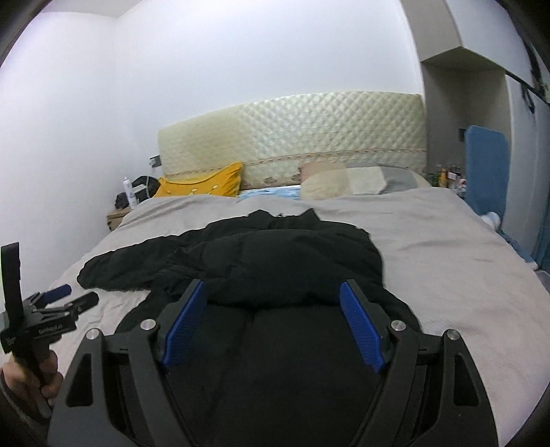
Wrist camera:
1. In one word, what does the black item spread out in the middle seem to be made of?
Fabric
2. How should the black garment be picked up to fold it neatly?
Grip it gently and smooth out the wrinkles
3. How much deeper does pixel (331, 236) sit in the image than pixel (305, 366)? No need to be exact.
About 18 centimetres.
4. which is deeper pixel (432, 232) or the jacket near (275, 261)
Pixel (432, 232).
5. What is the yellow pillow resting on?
The bed
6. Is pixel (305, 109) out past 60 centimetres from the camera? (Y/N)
Y.
